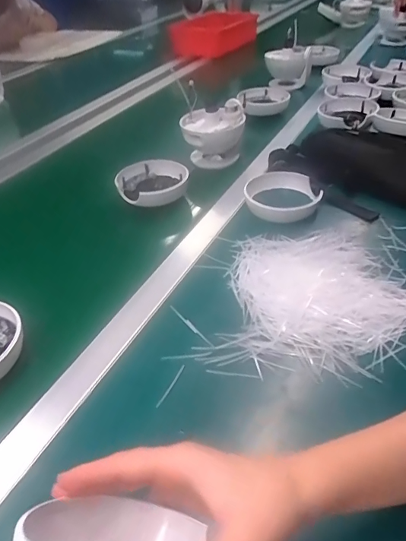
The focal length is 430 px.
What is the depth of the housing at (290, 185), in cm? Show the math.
Edge pixels: (244, 196), (323, 196)
Actual span ~ 12.6 cm
Apparent span = 323 - 244 = 79 px
Depth = focal length * actual span / apparent span = 430 * 12.6 / 79 = 68.6 cm
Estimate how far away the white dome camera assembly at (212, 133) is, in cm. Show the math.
Edge pixels: (228, 99), (227, 166)
Actual span ~ 12.7 cm
Apparent span = sqrt((228 - 227)**2 + (166 - 99)**2) = 67 px
Depth = focal length * actual span / apparent span = 430 * 12.7 / 67 = 81.5 cm
